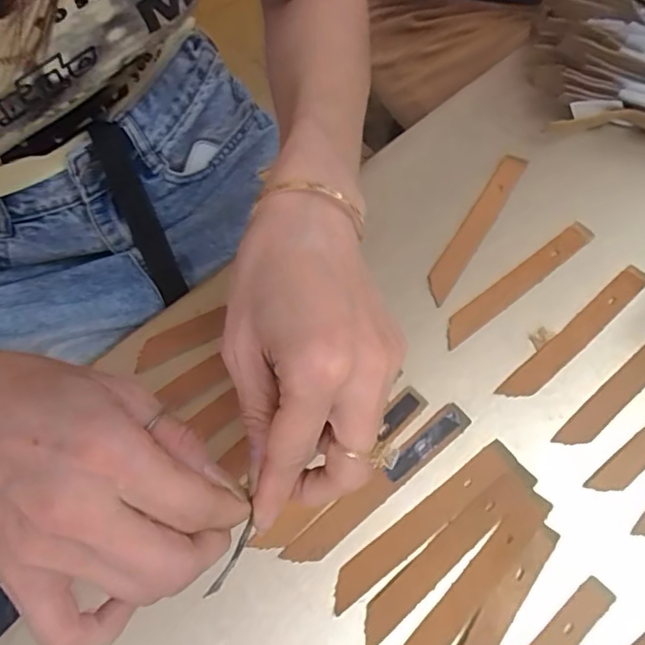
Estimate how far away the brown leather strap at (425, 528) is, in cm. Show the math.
Edge pixels: (334, 593), (523, 467)
Actual size ≈ 12.5 cm
Size in pixels = √((523 − 334)² + (593 − 467)²) = 227 px
Focal length ≈ 560 px
Depth = focal length × actual size / size in pixels = 560 × 12.5 / 227 = 30.8 cm
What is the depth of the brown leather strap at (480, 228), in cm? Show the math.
Edge pixels: (518, 157), (431, 295)
Actual size ≈ 10.9 cm
Size in pixels = √((518 − 431)² + (295 − 157)²) = 163 px
Depth = focal length × actual size / size in pixels = 560 × 10.9 / 163 = 37.4 cm
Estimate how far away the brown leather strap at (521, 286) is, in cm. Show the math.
Edge pixels: (446, 337), (587, 228)
Actual size ≈ 11.4 cm
Size in pixels = √((587 − 446)² + (337 − 228)²) = 178 px
Depth = focal length × actual size / size in pixels = 560 × 11.4 / 178 = 35.9 cm
